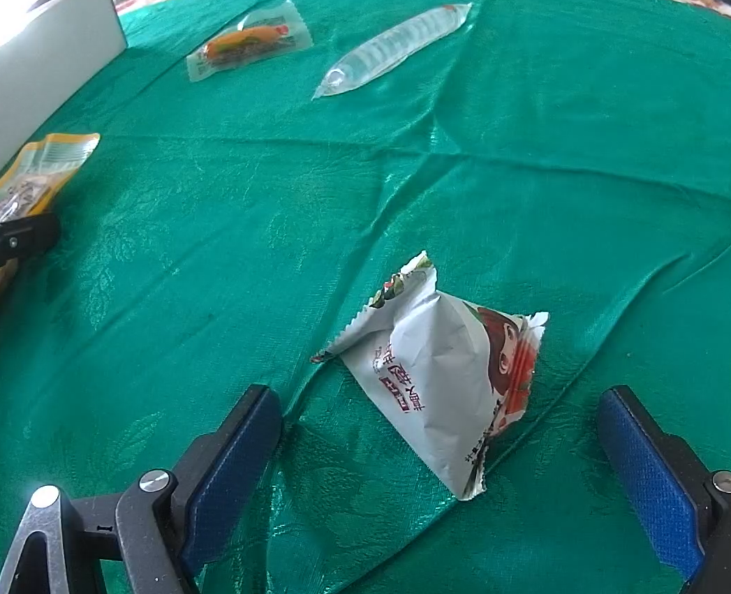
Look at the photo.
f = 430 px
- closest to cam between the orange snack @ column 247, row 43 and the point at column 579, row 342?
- the point at column 579, row 342
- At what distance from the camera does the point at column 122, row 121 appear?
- 25.3 centimetres
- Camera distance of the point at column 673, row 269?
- 12.4 centimetres
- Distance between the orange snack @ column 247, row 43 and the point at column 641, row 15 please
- 34.3 centimetres
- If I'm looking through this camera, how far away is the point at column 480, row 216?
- 15.1 centimetres
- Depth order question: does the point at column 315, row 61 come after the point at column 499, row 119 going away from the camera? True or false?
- true
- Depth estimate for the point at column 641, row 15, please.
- 26.9 centimetres
